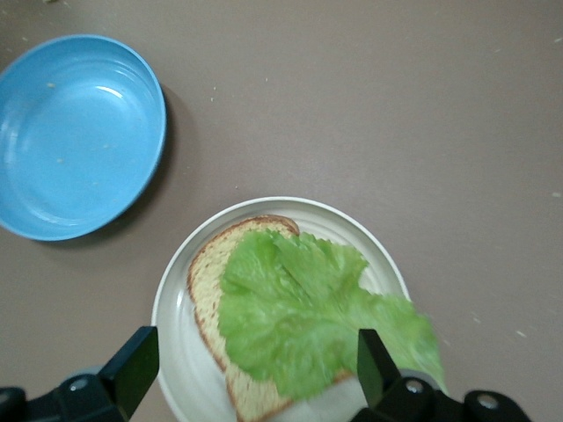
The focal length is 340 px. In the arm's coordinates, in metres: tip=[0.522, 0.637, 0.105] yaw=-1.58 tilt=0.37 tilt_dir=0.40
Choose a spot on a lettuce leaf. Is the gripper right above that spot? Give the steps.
Lettuce leaf: pixel (294, 307)
Where the gripper would land: (285, 319)
Offset right in the picture ~ 0.007 m
Offset up in the picture ~ 0.008 m
Picture right, in the arm's axes = (cos(yaw), sin(yaw)) = (cos(-1.58), sin(-1.58)) = (-0.009, -1.000)
Picture up, in the arm's axes = (-sin(yaw), cos(yaw)) = (1.000, -0.009)
Move = offset right * picture right + offset up * picture up = 0.007 * (-0.009, -1.000) + 0.008 * (1.000, -0.009) = (0.008, -0.007) m
New position = tip + move = (0.522, 0.637) + (0.008, -0.007) = (0.530, 0.630) m
Length of the move = sqrt(0.008**2 + (-0.007)**2) = 0.011 m
Lined up (within 0.02 m)? 0.011 < 0.02, so yes
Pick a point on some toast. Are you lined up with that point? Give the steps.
Toast: pixel (257, 400)
Where the gripper would land: (285, 319)
Offset right in the picture ~ -0.024 m
Offset up in the picture ~ -0.059 m
Picture right, in the arm's axes = (cos(yaw), sin(yaw)) = (cos(-1.58), sin(-1.58)) = (-0.009, -1.000)
Picture up, in the arm's axes = (-sin(yaw), cos(yaw)) = (1.000, -0.009)
Move = offset right * picture right + offset up * picture up = -0.024 * (-0.009, -1.000) + (-0.059) * (1.000, -0.009) = (-0.059, 0.025) m
New position = tip + move = (0.522, 0.637) + (-0.059, 0.025) = (0.463, 0.662) m
Length of the move = sqrt((-0.059)**2 + 0.025**2) = 0.064 m
Lined up (within 0.02 m)? 0.064 >= 0.02, so no
